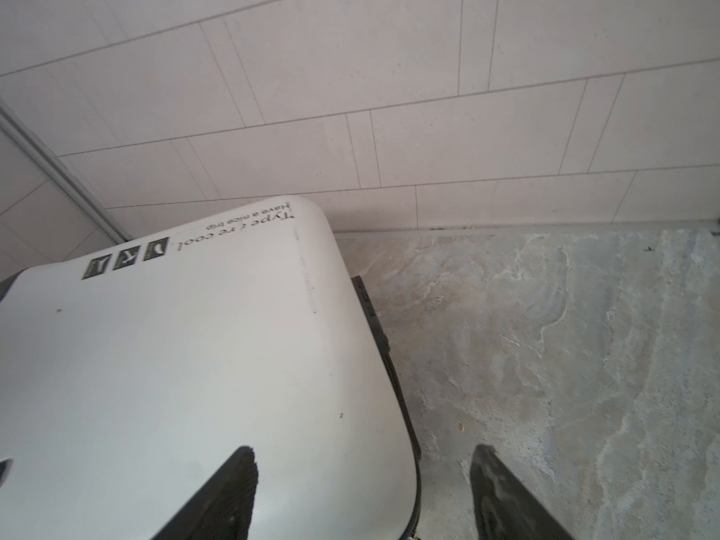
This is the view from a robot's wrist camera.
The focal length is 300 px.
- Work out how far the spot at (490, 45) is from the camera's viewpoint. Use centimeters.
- 38.8 centimeters
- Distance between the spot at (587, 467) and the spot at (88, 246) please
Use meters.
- 1.006 meters
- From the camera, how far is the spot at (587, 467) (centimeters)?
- 29.4 centimeters
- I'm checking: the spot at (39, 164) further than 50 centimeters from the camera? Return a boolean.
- True
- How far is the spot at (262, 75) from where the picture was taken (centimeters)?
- 46.3 centimeters
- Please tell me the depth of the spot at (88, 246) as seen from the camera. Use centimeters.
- 72.0 centimeters
